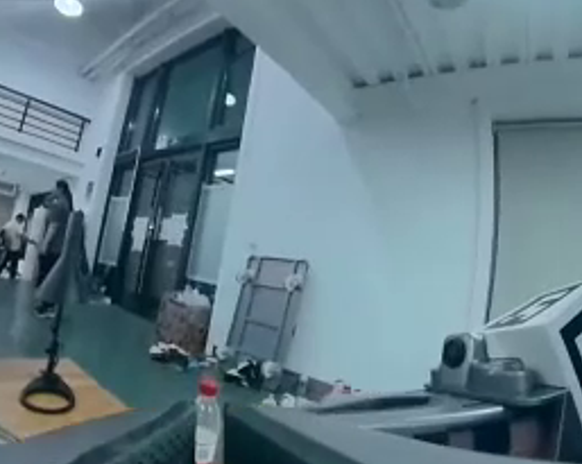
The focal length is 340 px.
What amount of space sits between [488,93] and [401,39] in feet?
2.589

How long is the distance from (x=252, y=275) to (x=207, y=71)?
3.252m

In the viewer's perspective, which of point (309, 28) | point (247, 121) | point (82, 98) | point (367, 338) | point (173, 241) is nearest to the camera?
point (309, 28)

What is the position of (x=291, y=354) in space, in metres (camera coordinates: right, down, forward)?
(0.023, 1.033, 2.827)

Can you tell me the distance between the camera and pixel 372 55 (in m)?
2.500

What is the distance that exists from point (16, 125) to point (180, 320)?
4493 millimetres

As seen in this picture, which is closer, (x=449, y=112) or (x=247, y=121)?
(x=449, y=112)

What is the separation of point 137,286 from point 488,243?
421.2 centimetres

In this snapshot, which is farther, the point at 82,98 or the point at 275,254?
the point at 82,98

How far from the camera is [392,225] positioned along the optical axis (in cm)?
266.4

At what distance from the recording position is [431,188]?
8.474ft

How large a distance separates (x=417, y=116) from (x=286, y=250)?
1.557 m

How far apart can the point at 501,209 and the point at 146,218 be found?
13.897ft

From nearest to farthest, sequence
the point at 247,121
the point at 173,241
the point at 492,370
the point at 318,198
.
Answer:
1. the point at 492,370
2. the point at 318,198
3. the point at 247,121
4. the point at 173,241

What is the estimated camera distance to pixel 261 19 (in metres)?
1.877

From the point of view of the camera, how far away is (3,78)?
13.444ft

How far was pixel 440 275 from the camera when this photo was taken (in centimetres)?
244.0

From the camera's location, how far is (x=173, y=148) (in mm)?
4541

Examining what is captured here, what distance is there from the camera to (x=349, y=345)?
2626 mm

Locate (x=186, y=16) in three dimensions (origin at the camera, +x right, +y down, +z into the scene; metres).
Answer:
(-1.356, -3.118, 4.286)

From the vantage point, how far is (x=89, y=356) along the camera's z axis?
244.1 cm

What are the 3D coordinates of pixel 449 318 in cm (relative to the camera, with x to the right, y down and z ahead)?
(112.1, 58.7, 235.3)

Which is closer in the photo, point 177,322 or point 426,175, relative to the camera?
point 426,175
